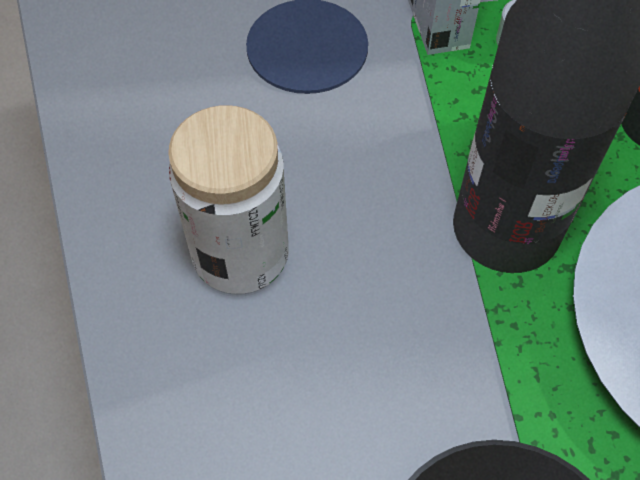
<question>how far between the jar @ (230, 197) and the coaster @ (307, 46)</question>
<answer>249 millimeters</answer>
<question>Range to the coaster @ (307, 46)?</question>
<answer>668 millimeters</answer>
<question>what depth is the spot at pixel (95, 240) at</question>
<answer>583 millimeters</answer>
